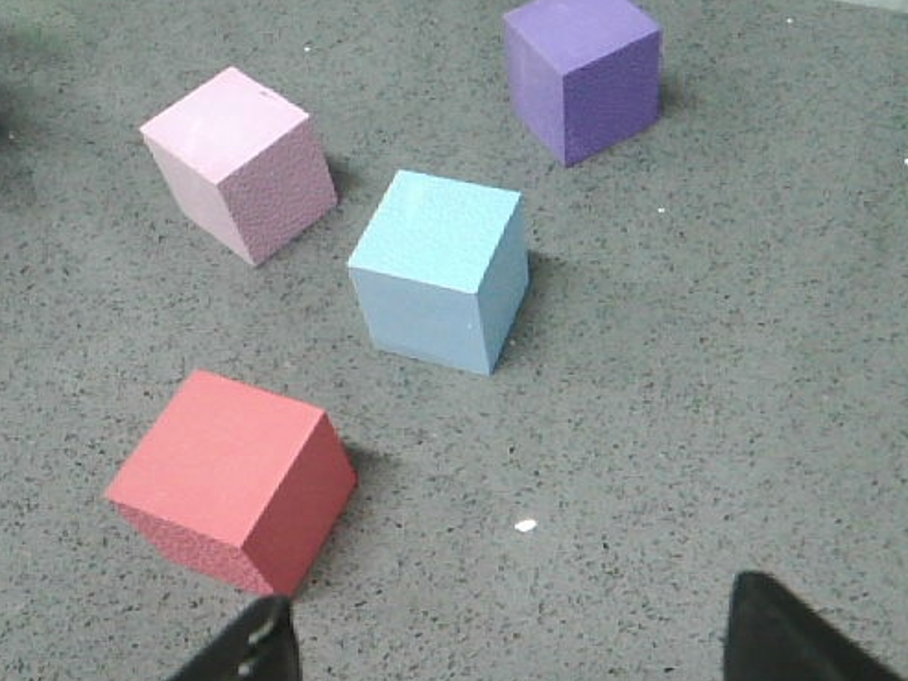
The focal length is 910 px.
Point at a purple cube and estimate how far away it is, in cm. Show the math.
Location: (580, 47)
Edges: (514, 100), (659, 31)
Size in the image = sqrt((659 - 514)^2 + (100 - 31)^2) = 161 px
Actual size: about 8.6 cm
Depth = focal length * actual size / size in the image = 910 * 8.6 / 161 = 48.6 cm
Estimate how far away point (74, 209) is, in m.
0.507
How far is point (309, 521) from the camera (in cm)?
36.6
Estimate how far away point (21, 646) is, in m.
0.372
